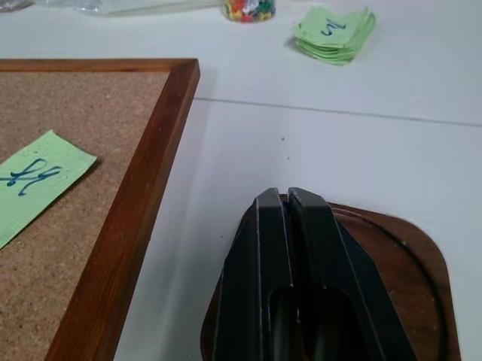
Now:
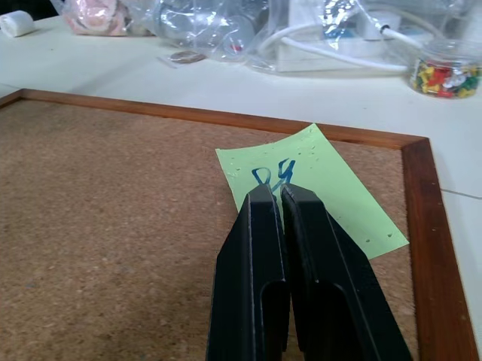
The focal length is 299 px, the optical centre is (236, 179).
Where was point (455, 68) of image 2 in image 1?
out of view
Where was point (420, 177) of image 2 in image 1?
[175, 92]
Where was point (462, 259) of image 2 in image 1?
[178, 149]
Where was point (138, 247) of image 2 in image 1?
out of view
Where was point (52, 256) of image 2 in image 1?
out of view
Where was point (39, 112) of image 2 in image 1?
out of view
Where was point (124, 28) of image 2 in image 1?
out of view
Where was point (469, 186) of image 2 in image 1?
[219, 94]
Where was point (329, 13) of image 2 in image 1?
out of view
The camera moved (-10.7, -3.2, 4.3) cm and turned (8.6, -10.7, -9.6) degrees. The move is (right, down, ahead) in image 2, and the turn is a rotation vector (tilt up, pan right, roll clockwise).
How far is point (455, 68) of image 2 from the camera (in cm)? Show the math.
Same point in image 1: out of view, so can't triangulate
Estimated depth ≈ 27.5 cm
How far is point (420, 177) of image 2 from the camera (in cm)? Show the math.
Same point in image 1: (175, 92)
Lens distortion: small
With the camera's turn undone = (175, 92) rotated by (-8.6, 10.7, 9.6) degrees = (243, 136)
Shift in x = 243 - 420 = -177 px
Pixels from centre = 243 - 236 = 7 px
Depth = (focal length * move right - pixels from centre * move ahead) / shift = (299 * (-10.7) - 7 * 4.3) / (-177) = (-3199.3 - 30.1) / (-177) = -3229.4 / (-177) = 18.2 cm
